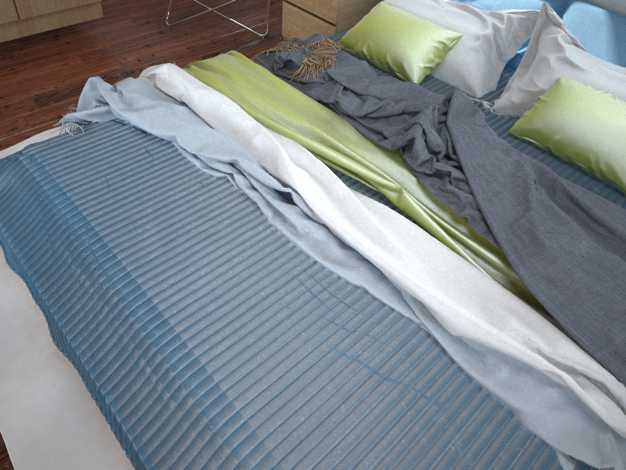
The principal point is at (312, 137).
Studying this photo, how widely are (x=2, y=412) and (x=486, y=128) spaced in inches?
64.1

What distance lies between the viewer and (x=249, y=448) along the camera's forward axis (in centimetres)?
107

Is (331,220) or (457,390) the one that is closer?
(457,390)

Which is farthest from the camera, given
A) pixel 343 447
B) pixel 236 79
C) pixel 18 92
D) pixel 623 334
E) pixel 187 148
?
pixel 18 92

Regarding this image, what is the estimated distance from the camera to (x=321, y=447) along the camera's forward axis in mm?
1077

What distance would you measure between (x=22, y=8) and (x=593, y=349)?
281cm

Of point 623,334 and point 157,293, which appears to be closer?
point 623,334

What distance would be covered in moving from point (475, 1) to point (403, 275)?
163 centimetres

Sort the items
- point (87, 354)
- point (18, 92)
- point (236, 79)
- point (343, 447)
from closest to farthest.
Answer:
point (343, 447) → point (87, 354) → point (236, 79) → point (18, 92)

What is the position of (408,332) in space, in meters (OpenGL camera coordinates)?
(0.23, -0.47, -1.30)

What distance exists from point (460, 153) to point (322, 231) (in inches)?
19.3

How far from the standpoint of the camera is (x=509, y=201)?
1.49m

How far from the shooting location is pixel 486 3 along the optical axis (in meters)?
2.47

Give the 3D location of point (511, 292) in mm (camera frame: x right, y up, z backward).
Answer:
(508, -394, -1361)

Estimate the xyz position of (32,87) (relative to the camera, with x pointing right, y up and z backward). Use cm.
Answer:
(-138, 25, -262)

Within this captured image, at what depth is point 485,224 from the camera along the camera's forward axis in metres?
1.47

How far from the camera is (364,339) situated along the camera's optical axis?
128 cm

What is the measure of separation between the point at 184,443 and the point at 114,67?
7.04 feet

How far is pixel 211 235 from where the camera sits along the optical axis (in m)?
1.52

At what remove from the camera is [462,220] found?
5.02 ft

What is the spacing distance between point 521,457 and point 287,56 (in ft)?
5.19

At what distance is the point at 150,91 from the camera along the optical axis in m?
1.99

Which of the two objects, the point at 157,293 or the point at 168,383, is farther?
the point at 157,293
